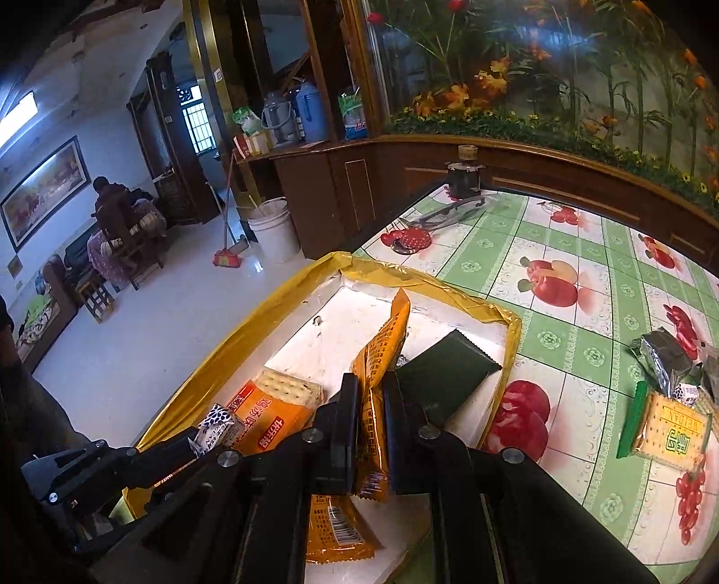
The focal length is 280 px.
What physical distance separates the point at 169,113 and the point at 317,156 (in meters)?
2.76

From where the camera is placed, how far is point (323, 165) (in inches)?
47.62

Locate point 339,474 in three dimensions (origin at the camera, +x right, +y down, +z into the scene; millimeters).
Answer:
(-8, 47, 68)

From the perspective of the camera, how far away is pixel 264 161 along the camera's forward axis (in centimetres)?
161.1

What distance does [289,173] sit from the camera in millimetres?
1357

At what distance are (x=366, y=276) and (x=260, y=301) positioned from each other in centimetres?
146.6

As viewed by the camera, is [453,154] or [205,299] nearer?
[453,154]

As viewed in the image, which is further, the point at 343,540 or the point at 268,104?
the point at 268,104

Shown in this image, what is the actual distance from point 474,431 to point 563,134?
1168 mm

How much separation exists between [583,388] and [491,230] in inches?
9.80

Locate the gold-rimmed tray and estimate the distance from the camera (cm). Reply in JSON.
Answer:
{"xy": [454, 292], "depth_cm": 21.5}

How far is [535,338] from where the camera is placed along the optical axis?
20.9cm

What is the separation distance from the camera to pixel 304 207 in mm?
1485

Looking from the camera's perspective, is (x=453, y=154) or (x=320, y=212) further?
(x=320, y=212)

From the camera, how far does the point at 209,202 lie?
117.52 inches

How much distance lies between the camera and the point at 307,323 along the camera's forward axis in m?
0.26

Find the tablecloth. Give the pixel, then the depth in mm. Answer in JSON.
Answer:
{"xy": [584, 278], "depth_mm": 249}

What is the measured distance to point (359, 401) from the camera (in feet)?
0.34

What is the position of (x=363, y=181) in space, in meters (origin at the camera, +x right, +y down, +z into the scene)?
(-0.016, -0.640, 1.279)
